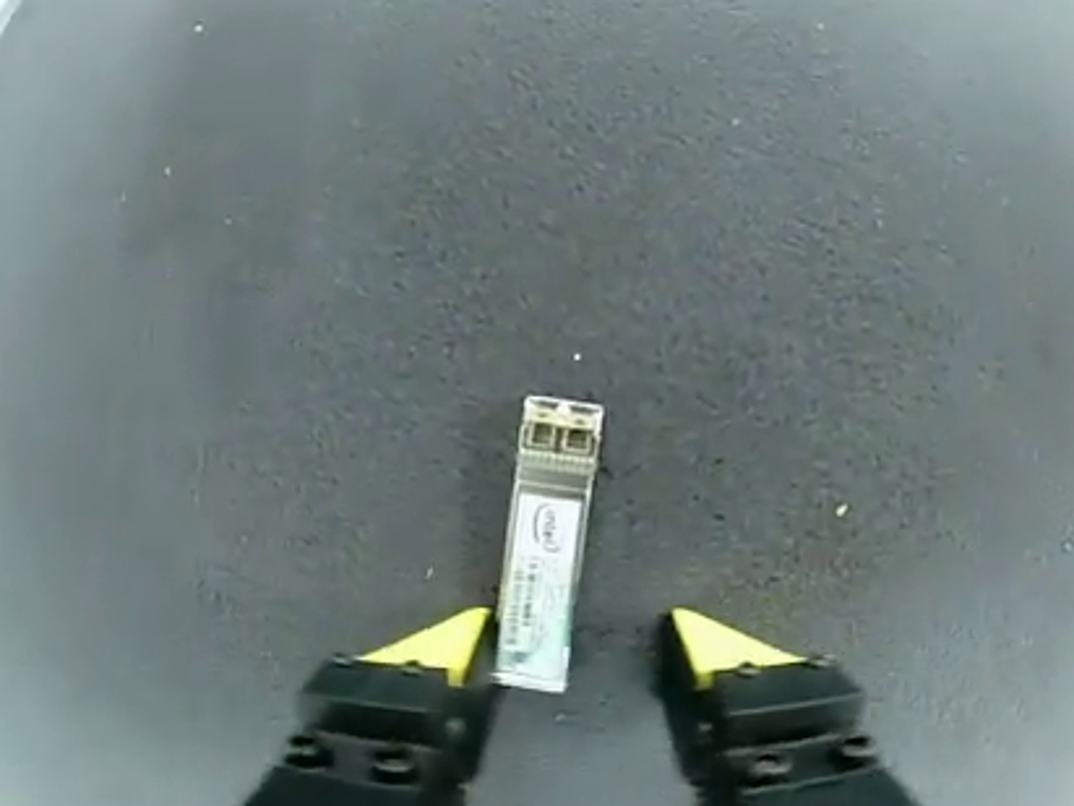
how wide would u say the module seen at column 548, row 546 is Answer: 1.3 cm
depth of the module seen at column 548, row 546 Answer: 9.5 cm
